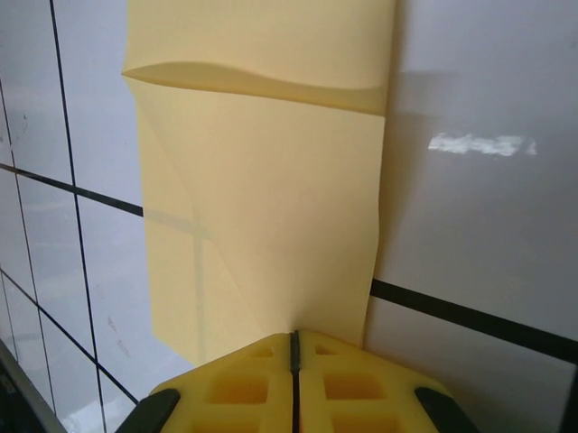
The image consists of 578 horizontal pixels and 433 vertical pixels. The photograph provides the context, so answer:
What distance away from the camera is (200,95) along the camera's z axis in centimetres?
9.9

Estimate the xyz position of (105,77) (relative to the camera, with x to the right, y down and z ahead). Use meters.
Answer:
(-0.071, -0.055, 0.137)

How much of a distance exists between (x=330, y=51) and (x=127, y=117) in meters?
0.091

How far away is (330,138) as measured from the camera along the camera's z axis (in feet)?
0.245

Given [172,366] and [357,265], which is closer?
[357,265]

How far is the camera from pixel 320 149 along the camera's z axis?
0.252 ft

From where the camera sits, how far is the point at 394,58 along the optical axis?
0.217 feet

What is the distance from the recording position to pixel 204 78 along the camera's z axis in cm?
9.7

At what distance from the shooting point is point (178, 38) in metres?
0.100

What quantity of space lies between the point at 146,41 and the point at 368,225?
0.091m

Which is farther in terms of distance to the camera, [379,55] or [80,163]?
[80,163]

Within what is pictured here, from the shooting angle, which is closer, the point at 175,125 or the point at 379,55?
the point at 379,55

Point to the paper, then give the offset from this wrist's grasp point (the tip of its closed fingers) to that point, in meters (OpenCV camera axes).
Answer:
[262, 180], offset (-0.009, -0.044, -0.004)

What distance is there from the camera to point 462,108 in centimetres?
6.0

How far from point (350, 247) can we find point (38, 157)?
0.671 ft

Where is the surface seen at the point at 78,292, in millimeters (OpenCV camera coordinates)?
(-119, 41, 200)

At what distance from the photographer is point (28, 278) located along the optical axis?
0.266 m

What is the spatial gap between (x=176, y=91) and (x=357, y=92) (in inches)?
2.40
